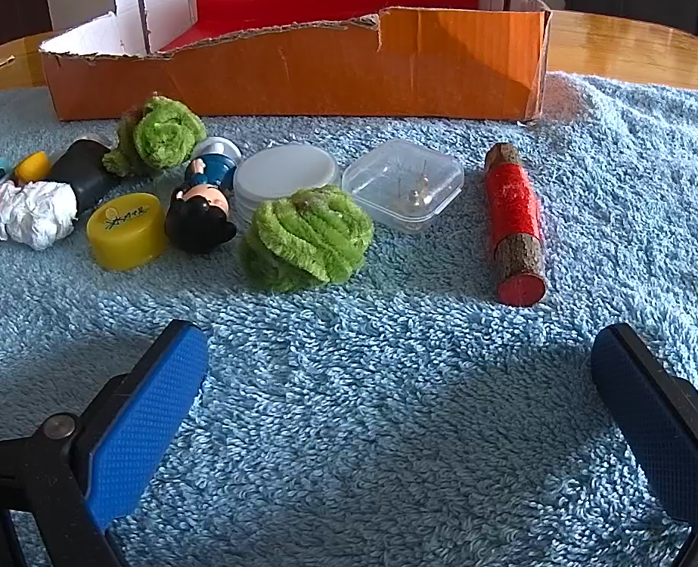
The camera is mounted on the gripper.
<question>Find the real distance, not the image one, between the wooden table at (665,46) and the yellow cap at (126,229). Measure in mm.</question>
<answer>Around 470 mm.</answer>
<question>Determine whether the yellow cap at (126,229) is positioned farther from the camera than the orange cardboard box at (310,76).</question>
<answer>No.</answer>
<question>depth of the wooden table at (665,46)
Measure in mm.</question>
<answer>Around 331 mm.</answer>
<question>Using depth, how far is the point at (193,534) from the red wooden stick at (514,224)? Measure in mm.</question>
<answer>Around 120 mm.</answer>
